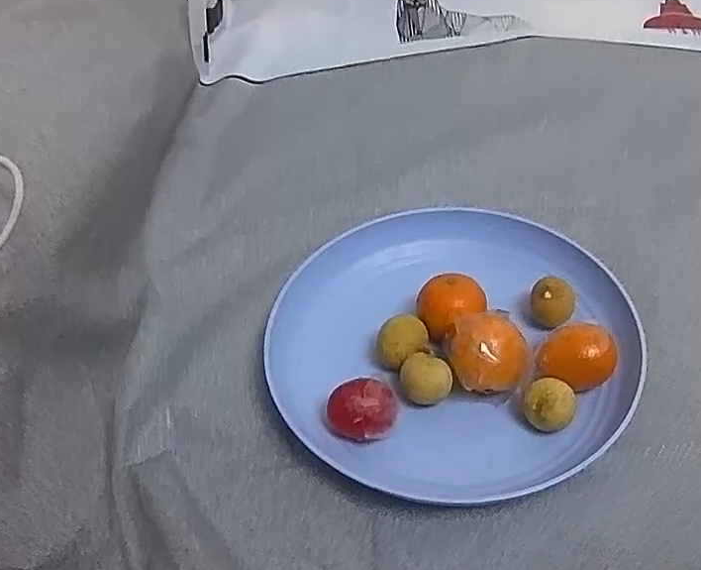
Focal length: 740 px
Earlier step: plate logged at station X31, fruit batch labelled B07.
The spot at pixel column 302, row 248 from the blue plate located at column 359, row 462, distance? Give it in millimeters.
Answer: About 165 mm.
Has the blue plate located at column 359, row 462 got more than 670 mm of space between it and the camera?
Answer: No.
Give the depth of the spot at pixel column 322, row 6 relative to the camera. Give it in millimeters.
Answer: About 689 mm.
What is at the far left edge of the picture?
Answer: It is a curved piece of something thin and white, like a cable.
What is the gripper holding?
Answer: Nothing; no gripper is visible
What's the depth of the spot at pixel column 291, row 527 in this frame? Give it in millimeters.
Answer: About 333 mm.
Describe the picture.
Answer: A blue plate holding orange fruits, small yellowish-green round fruits and one red round item sits on a grey cloth, with part of a white printed item behind it.
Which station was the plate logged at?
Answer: Station X31
